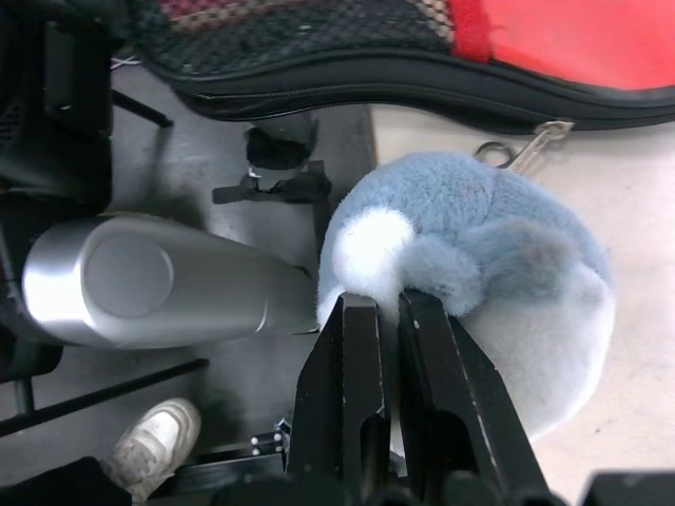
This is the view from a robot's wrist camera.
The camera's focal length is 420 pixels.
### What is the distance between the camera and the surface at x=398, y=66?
15.6 centimeters.

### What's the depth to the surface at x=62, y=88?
23.7 centimeters.

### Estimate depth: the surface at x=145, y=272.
26.5 centimeters.

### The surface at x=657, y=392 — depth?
17.3 centimeters.

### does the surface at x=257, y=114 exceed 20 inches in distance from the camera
No.

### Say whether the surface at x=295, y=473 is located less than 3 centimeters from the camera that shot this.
No.

